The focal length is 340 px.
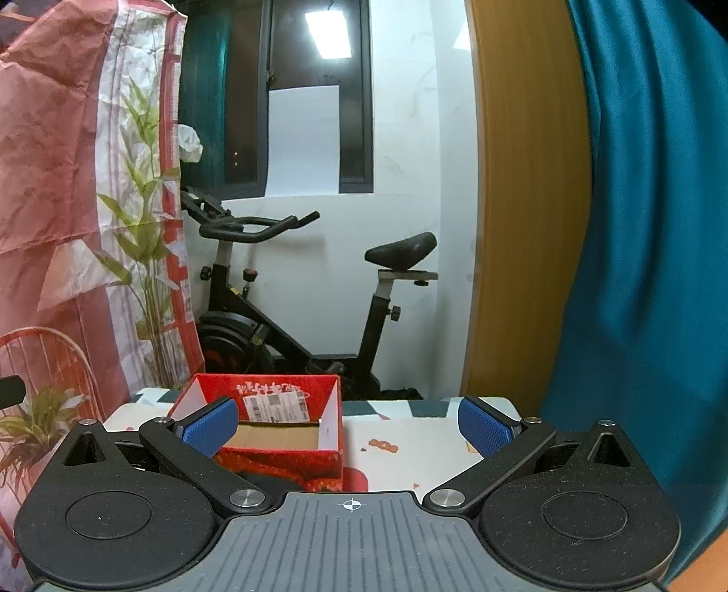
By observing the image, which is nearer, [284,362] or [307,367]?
[307,367]

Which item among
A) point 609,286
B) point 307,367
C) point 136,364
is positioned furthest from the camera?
point 307,367

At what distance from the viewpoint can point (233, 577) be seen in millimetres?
39

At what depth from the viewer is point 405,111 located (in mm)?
1165

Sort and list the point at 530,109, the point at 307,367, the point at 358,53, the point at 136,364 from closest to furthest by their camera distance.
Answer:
the point at 530,109 < the point at 136,364 < the point at 307,367 < the point at 358,53

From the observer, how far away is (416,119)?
46.20 inches

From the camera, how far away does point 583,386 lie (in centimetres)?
44.4

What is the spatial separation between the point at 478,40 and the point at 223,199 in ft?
4.11

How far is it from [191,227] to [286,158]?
1.711ft

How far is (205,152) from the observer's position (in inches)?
56.57

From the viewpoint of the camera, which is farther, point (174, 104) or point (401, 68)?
point (401, 68)

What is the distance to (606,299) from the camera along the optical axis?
0.39 m

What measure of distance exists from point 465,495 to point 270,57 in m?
1.78

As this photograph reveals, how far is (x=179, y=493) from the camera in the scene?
0.187ft

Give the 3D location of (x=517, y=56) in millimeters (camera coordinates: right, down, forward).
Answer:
(407, -634, 567)

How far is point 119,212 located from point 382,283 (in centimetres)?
83.1

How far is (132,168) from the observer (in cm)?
69.3

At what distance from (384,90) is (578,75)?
2.600ft

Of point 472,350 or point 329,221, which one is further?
point 329,221

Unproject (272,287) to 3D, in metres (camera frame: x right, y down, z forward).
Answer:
(-0.333, -0.131, 1.440)

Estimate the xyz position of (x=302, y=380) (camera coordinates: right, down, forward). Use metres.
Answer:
(-0.094, 0.124, 0.662)

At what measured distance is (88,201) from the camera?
21.96 inches

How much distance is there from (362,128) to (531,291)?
1.03 meters
